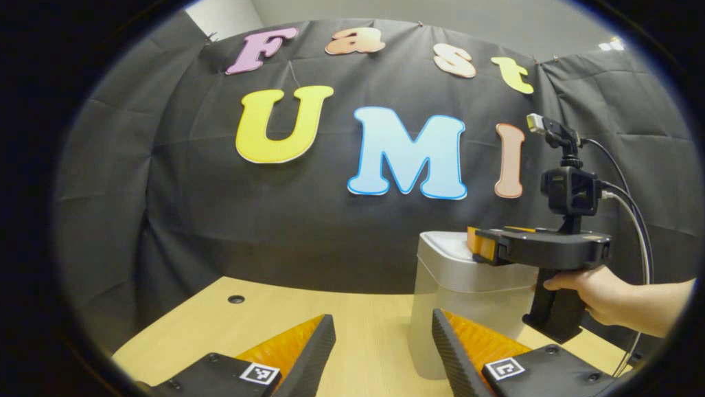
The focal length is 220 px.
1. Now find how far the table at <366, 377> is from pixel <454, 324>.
398 millimeters
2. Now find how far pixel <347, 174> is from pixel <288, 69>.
607 millimeters
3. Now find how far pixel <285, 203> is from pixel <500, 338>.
753 millimeters
